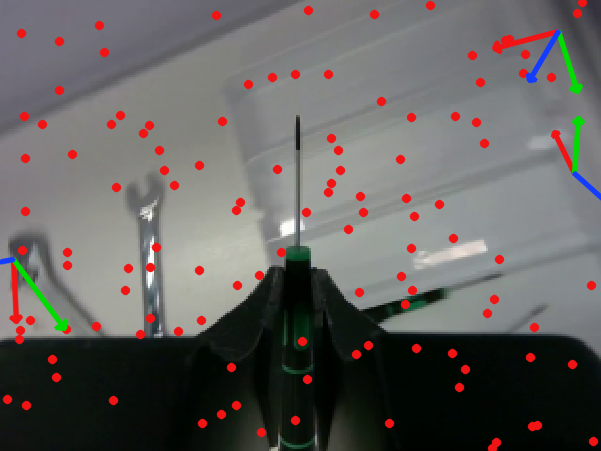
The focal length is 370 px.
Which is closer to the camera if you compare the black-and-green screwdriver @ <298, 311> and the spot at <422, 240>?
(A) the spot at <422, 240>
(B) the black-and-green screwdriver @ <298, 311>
(B) the black-and-green screwdriver @ <298, 311>

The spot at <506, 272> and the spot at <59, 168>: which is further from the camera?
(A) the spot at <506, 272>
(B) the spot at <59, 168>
(B) the spot at <59, 168>

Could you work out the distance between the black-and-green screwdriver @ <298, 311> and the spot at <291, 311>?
2 millimetres

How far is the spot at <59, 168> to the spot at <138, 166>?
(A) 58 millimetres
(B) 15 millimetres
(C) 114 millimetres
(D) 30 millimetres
(C) 114 millimetres

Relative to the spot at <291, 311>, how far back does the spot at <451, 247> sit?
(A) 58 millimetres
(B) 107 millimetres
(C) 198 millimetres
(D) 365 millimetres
(C) 198 millimetres

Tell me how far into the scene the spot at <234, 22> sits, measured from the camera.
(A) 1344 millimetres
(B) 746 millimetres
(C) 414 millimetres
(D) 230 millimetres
(C) 414 millimetres

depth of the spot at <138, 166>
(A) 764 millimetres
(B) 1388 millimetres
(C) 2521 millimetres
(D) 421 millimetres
(D) 421 millimetres

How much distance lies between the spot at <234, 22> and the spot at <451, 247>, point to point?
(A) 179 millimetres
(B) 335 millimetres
(B) 335 millimetres

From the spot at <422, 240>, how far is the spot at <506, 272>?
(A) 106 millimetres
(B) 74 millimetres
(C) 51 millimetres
(B) 74 millimetres

